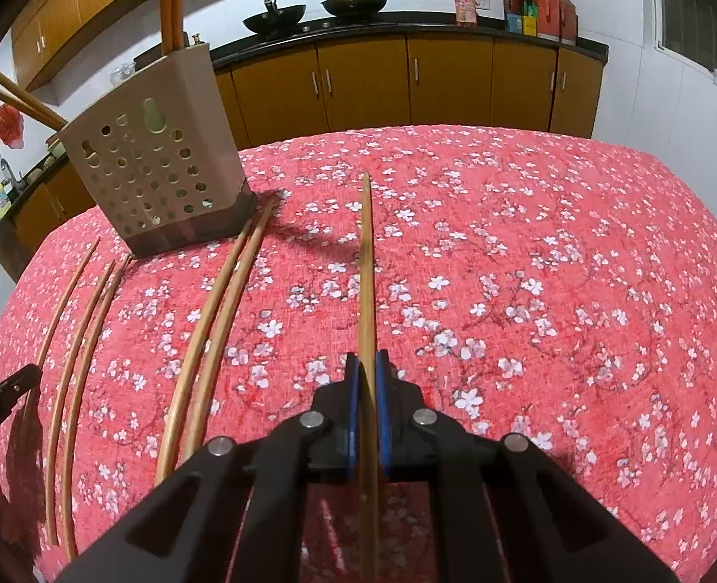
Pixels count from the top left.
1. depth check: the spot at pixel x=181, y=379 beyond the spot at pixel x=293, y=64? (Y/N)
N.
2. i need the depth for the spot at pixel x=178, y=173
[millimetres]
166 mm.
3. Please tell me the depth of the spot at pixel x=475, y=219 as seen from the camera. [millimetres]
190 mm.
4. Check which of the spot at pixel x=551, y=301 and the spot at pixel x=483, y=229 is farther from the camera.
The spot at pixel x=483, y=229.
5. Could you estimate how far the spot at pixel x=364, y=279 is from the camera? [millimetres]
162 mm.
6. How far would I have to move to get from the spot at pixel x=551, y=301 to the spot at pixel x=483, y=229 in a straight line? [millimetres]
68 mm.
